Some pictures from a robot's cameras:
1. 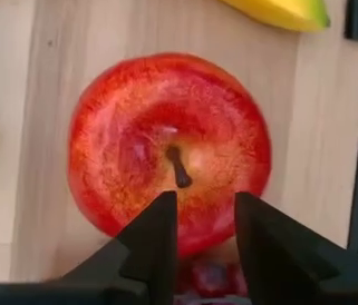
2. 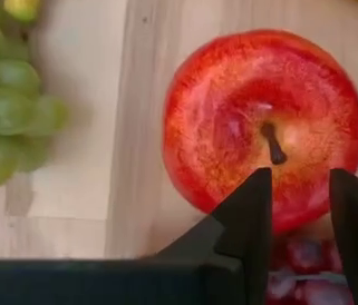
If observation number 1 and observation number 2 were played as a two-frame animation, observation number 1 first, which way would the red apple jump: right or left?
right
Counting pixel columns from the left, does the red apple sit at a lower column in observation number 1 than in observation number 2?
yes
